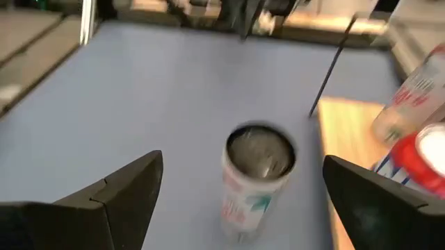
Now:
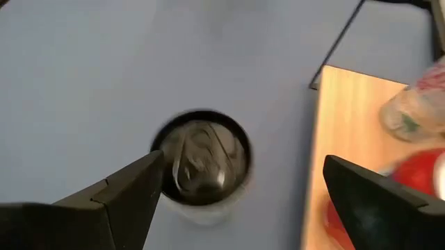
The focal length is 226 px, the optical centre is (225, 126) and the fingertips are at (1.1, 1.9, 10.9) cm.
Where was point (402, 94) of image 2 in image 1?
[383, 112]
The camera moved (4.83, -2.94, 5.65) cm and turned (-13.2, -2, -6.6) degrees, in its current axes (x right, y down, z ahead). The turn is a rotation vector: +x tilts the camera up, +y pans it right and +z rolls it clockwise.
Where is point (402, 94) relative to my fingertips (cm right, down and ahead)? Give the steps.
Match in image 1: (383, 112)
Lens distortion: small
With the camera's turn undone = (383, 112) rotated by (13.2, 2, 6.6) degrees = (404, 77)
Parallax in y = 77 - 94 = -17 px
Pixels from centre = 77 - 126 = -49 px
Depth = (focal length × move down - pixels from centre × move ahead) / parallax = (226 × (-2.94) - (-49) × 5.65) / (-17) = (-664.44 - (-276.85)) / (-17) = -387.59 / (-17) = 22.8 cm
Right of the camera ≈ 18.1 cm
Down from the camera ≈ -3.2 cm
Offset = (right, down, depth) - fingertips = (18.1, -3.2, 22.8) - (1.1, 1.9, 10.9) = (17.0, -5.1, 11.9) cm
Between the fingers? no
